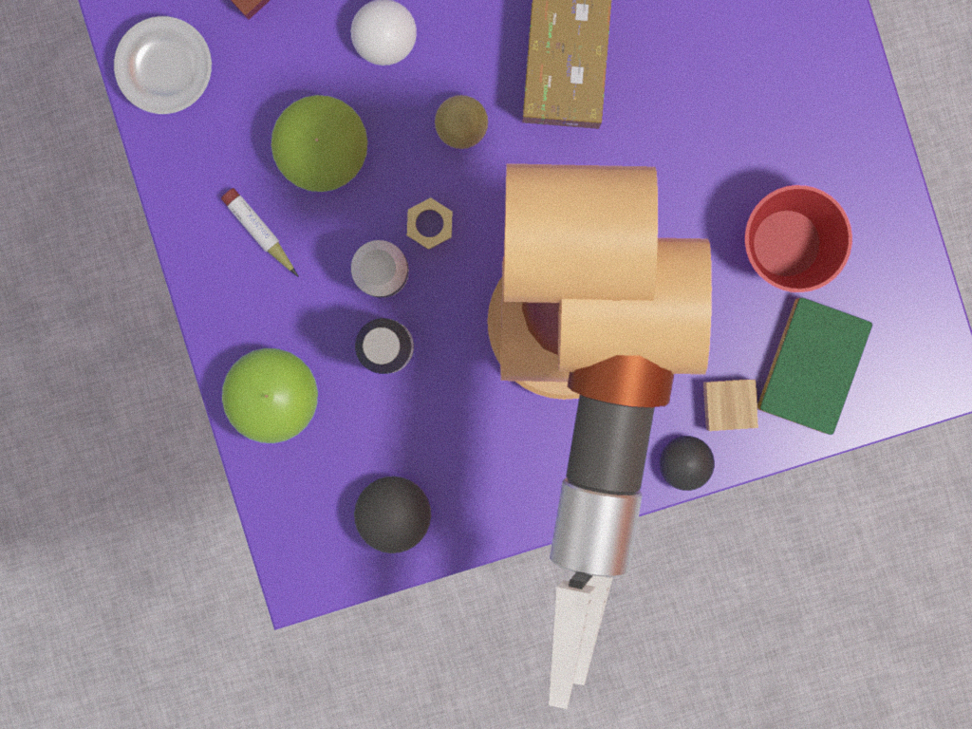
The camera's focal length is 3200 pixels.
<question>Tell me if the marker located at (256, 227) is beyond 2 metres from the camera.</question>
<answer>yep</answer>
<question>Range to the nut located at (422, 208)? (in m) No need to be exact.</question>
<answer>2.8</answer>
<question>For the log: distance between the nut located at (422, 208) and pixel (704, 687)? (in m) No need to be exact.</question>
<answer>1.1</answer>
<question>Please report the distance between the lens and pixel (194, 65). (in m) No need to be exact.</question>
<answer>2.8</answer>
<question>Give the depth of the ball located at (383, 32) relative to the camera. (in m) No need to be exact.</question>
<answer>2.7</answer>
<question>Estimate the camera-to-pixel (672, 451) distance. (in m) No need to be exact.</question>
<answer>2.8</answer>
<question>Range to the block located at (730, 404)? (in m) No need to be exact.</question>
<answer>2.8</answer>
